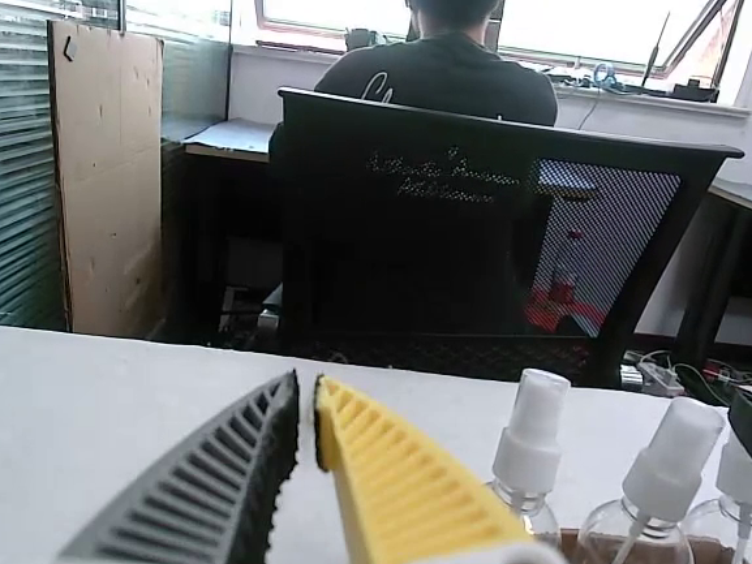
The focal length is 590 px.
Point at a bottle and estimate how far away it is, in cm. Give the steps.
Location: (525, 463)
Edges: (495, 455), (560, 459)
Apparent size = √((560 − 495)² + (459 − 455)²) = 65 px
True size ≈ 2.3 cm
Depth = focal length × true size / apparent size = 590 × 2.3 / 65 = 20.9 cm
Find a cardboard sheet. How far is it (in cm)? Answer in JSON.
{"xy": [106, 72], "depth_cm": 109.5}
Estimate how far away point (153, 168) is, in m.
1.373
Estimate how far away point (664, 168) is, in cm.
61.6
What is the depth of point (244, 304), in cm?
208.5
